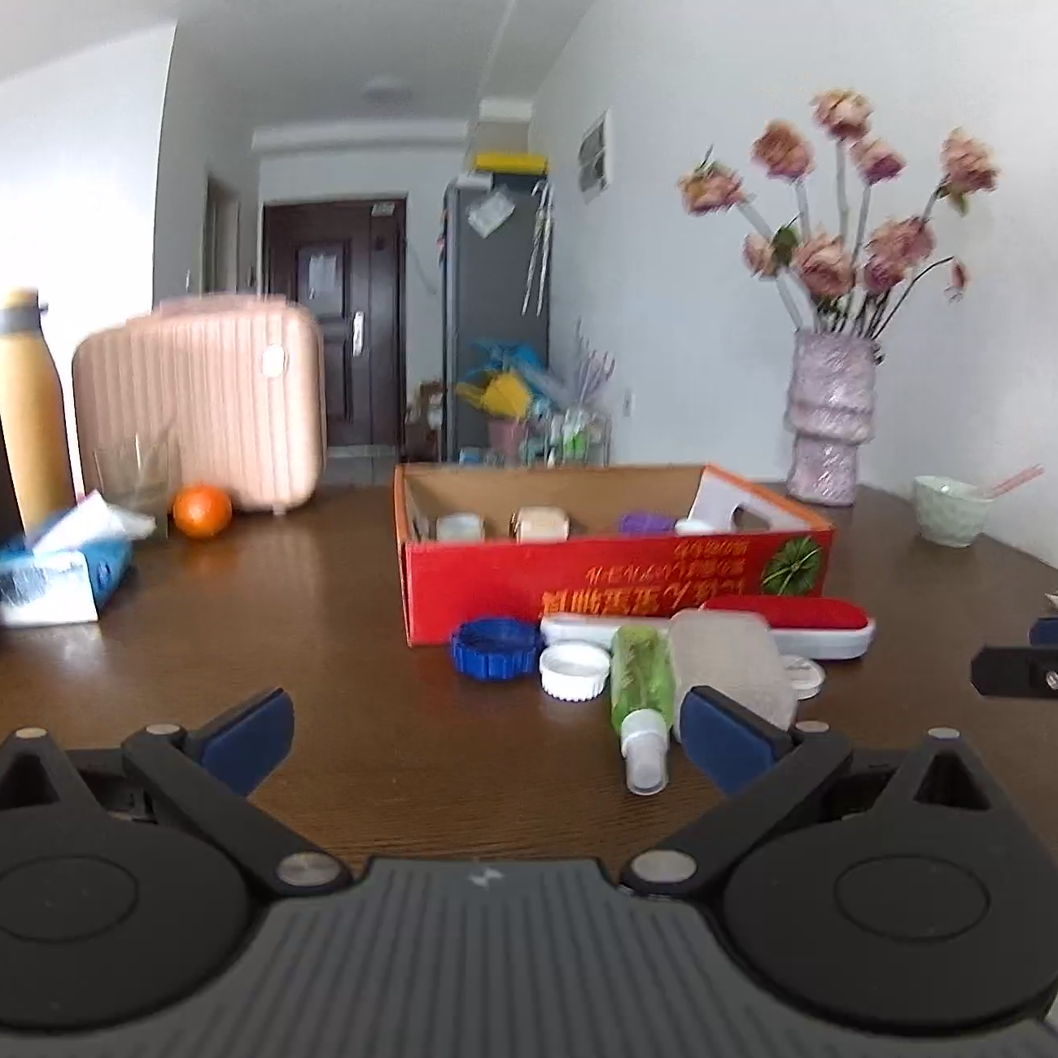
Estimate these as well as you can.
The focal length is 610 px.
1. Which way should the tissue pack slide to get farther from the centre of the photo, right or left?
Left
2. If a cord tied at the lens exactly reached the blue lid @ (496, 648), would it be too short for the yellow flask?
Yes
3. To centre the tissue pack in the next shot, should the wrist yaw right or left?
Left
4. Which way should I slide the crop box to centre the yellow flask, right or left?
Left
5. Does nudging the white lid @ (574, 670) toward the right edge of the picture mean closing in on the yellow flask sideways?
No
